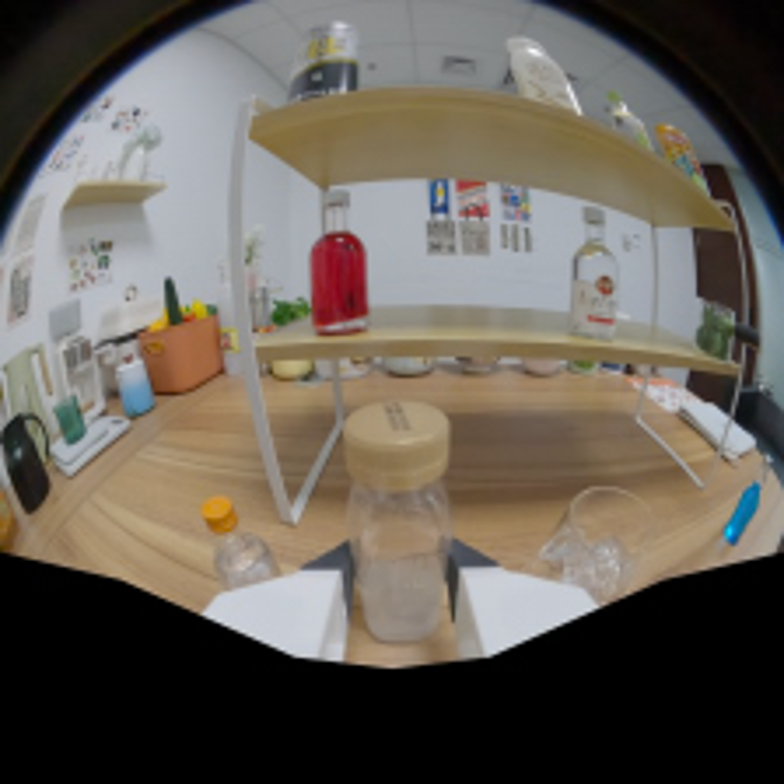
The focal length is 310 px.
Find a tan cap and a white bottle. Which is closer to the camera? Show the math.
Tan cap: pixel (397, 446), depth ≈ 9.1 cm
White bottle: pixel (225, 316), depth ≈ 61.1 cm
Compare the depths: 9.1 < 61.1
Closer: tan cap
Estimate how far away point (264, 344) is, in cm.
18.4
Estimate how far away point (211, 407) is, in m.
0.49
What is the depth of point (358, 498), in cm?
10.3
